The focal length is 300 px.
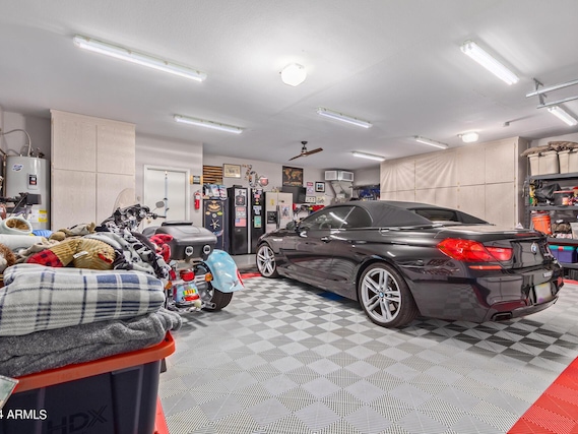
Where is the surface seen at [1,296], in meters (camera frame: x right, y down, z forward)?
(-0.67, 0.18, 0.73)

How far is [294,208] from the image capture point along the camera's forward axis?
32.3 ft

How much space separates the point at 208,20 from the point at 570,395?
12.3 ft

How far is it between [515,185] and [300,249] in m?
5.42

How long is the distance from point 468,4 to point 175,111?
438 cm

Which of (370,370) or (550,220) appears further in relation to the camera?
(550,220)

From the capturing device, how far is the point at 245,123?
19.2ft

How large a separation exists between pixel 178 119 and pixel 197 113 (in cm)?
43

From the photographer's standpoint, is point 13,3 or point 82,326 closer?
point 82,326

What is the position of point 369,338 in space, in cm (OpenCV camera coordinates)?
(64, 97, 238)

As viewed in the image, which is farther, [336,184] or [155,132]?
[336,184]

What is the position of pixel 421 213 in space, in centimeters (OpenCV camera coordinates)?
(129, -3, 291)

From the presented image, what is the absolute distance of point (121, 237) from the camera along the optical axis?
1429 millimetres

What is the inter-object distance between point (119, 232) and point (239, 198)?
6.95 meters

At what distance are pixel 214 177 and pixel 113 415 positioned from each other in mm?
8223

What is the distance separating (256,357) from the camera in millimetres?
2087

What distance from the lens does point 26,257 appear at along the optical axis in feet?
3.42

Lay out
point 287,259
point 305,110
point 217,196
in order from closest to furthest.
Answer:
point 287,259
point 305,110
point 217,196

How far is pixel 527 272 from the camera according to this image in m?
2.16

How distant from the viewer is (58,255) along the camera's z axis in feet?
3.35

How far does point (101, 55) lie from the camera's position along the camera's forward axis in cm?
340

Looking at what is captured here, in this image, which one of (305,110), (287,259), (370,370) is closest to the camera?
(370,370)

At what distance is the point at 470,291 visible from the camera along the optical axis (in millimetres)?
2120
